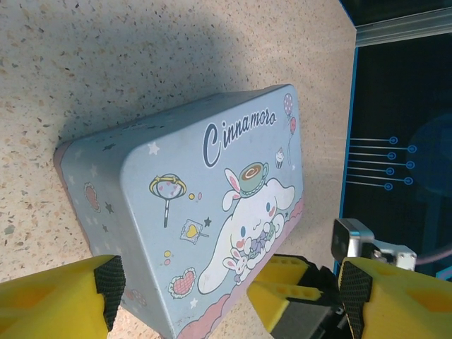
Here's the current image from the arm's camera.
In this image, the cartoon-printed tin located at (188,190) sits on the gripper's left.
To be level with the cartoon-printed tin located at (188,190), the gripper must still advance 0.054 m.
